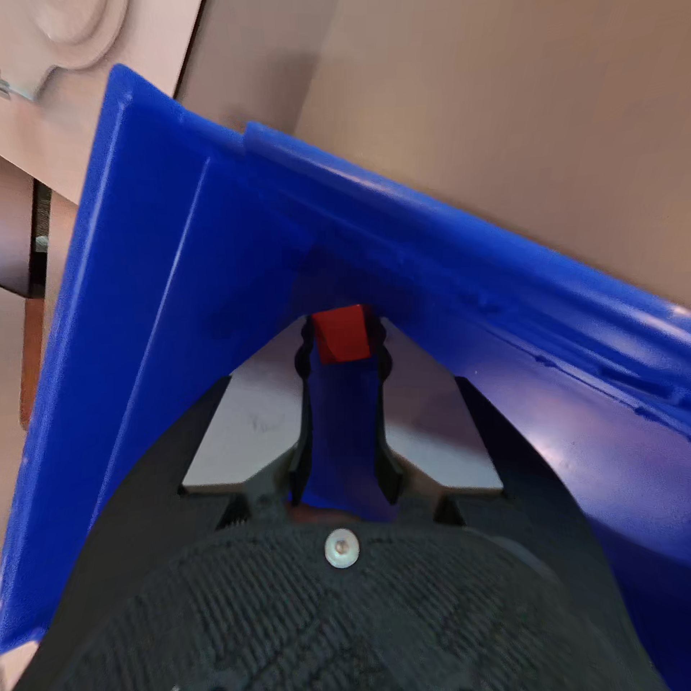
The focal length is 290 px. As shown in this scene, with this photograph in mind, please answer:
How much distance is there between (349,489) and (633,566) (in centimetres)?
14.4

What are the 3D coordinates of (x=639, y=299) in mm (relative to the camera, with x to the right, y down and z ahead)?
(45, -7, 44)

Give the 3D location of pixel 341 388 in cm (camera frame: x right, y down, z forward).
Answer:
(-0.3, 2.5, 17.0)

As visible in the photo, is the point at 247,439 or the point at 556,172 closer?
the point at 247,439

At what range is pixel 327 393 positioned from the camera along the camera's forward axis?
173 millimetres

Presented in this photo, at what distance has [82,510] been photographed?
117mm

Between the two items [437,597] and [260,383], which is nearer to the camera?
[437,597]

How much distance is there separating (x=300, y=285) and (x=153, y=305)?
8.3 centimetres

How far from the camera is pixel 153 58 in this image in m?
0.165

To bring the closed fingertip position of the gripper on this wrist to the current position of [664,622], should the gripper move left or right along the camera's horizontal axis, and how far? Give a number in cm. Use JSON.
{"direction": "right", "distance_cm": 15.5}

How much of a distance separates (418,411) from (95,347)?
0.097 meters

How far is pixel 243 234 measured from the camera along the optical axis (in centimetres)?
11.3

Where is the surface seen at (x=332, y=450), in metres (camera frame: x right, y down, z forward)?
(-0.008, 0.064, 0.177)

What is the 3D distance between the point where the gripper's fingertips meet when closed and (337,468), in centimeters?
9.4

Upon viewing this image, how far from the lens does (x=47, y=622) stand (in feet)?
0.419

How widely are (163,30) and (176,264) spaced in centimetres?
16.9

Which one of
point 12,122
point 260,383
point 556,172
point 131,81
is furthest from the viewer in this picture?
point 12,122

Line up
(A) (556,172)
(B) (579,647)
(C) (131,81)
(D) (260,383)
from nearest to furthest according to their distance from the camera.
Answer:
(B) (579,647) < (C) (131,81) < (D) (260,383) < (A) (556,172)

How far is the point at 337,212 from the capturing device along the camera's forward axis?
73 mm

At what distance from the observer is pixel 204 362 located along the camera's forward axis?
0.134 meters

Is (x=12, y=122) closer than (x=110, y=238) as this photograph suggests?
No

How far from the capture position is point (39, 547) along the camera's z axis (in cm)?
10.7

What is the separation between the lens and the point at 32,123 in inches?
7.70

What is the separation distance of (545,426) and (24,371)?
38.1 cm

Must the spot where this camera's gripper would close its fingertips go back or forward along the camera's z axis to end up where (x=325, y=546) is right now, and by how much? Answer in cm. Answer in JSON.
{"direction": "back", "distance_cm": 10.2}

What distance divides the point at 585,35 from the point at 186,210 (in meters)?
0.171

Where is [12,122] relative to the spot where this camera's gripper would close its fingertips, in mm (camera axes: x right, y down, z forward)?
(-230, -140, 47)
